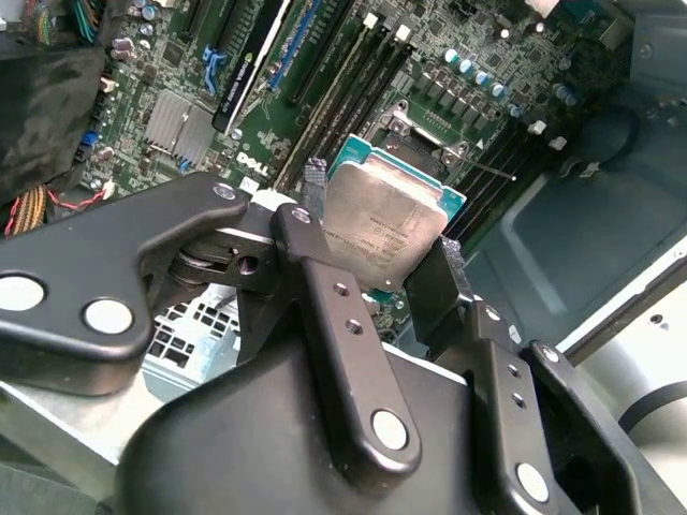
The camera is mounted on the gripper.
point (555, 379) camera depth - 10 centimetres
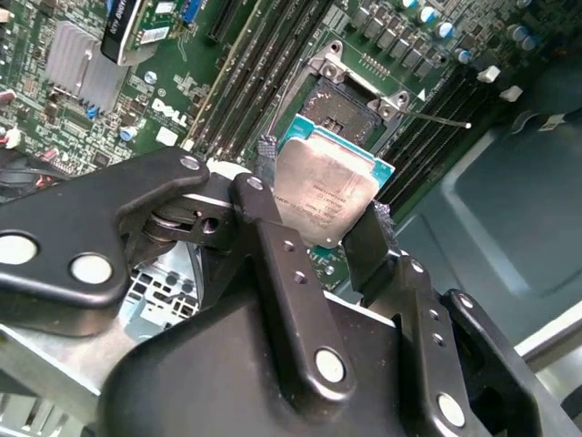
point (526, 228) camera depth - 19 centimetres
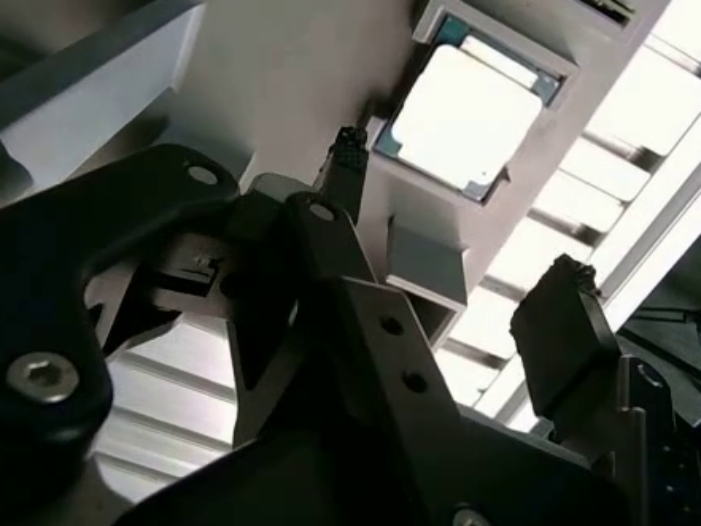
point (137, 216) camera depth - 9 centimetres
